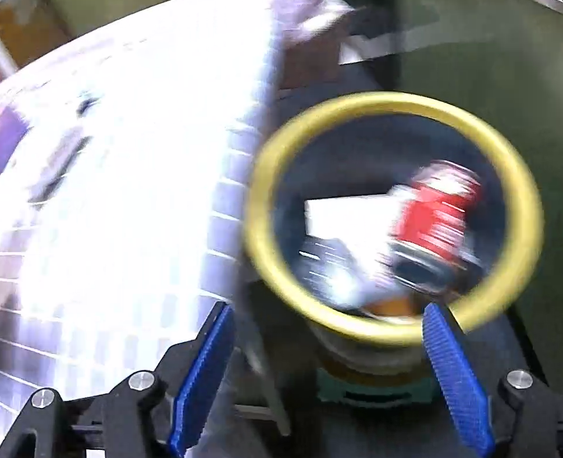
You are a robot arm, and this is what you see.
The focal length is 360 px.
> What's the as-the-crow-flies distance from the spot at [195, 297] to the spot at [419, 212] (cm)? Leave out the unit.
18.0
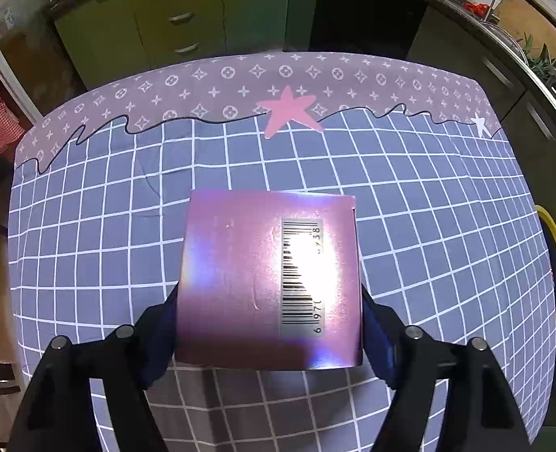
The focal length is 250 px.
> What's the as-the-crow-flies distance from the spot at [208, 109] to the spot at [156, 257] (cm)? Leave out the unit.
12.5
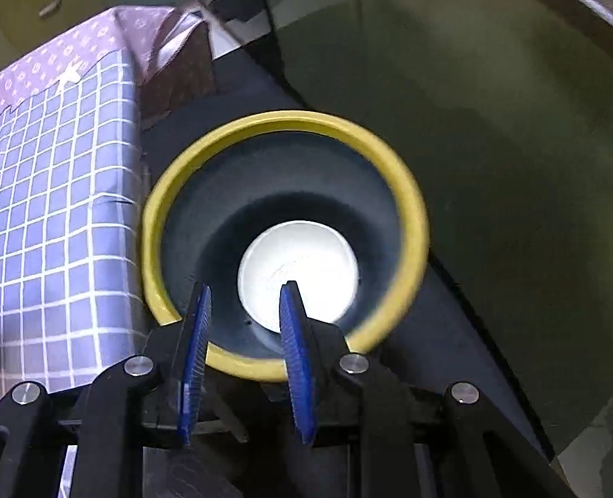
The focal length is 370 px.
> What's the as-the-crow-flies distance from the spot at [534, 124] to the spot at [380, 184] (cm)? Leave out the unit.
22.3
